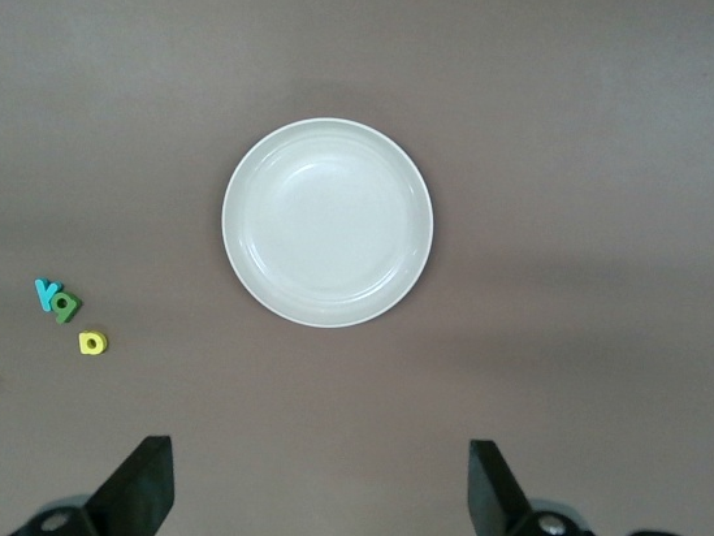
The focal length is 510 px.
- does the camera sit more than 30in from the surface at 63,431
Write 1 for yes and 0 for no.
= 0
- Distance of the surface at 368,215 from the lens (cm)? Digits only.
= 48.8
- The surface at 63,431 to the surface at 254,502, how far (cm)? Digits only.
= 23.1
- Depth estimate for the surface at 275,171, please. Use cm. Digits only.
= 47.7
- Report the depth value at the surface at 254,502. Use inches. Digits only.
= 22.8
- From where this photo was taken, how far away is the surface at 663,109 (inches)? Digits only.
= 18.2
